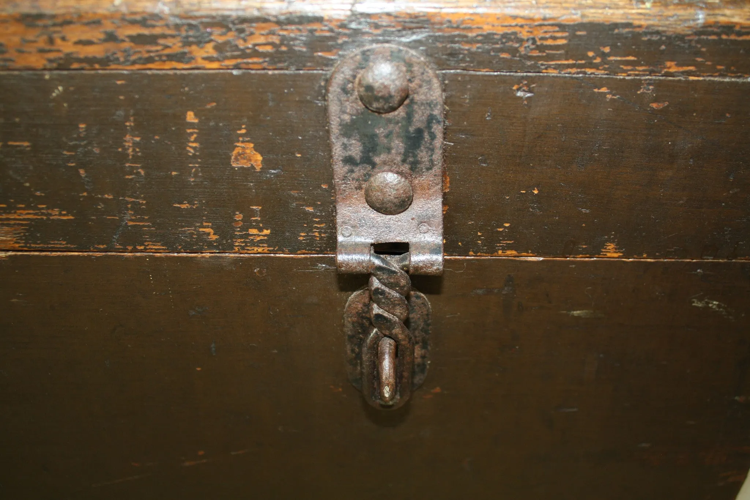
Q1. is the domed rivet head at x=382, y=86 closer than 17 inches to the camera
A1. yes

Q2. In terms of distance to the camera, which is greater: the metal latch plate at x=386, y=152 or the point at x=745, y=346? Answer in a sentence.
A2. Of the two, the metal latch plate at x=386, y=152 and the point at x=745, y=346, the farther is the point at x=745, y=346.

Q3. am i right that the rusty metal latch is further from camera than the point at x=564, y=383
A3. no

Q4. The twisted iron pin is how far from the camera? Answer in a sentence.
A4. The twisted iron pin lies at roughly 10.7 inches from the camera.

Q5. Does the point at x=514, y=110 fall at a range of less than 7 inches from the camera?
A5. no

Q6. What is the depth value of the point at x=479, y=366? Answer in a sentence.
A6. The point at x=479, y=366 lies at roughly 12.1 inches from the camera.

